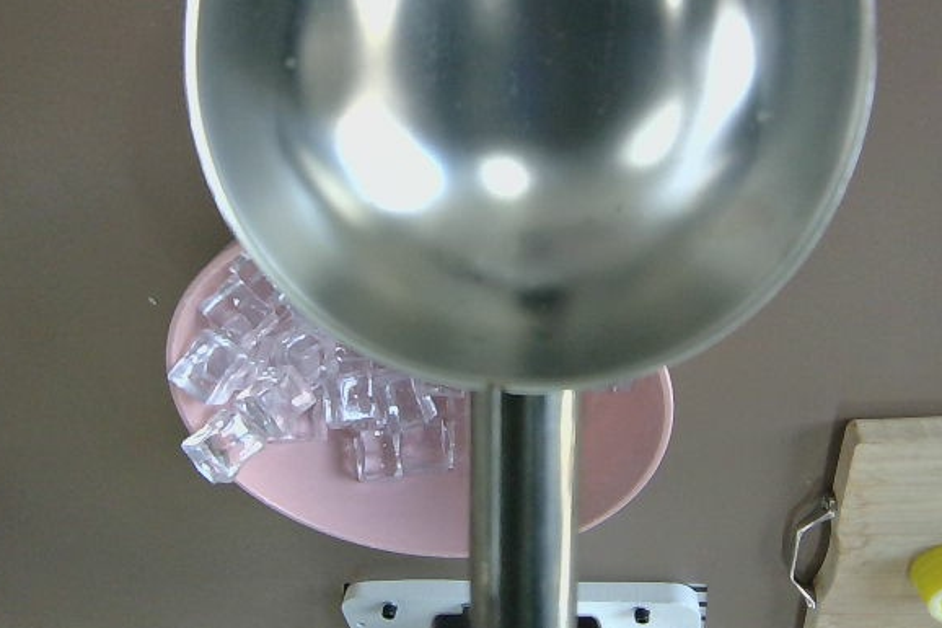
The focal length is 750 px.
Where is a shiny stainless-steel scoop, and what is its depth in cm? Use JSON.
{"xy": [530, 113], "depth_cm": 12.2}
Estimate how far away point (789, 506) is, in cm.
45.6
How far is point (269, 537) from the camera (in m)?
0.537
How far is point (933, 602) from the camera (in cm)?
43.5
